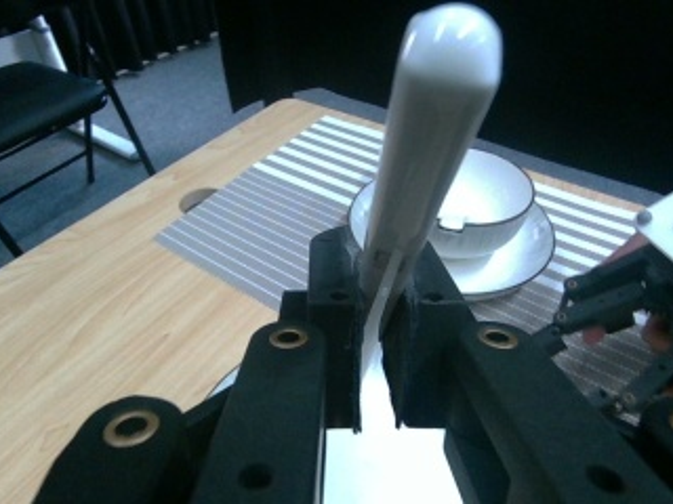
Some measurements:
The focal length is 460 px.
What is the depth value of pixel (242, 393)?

6.1 centimeters

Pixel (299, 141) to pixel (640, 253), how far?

40.4 centimeters

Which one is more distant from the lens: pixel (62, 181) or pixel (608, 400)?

pixel (62, 181)

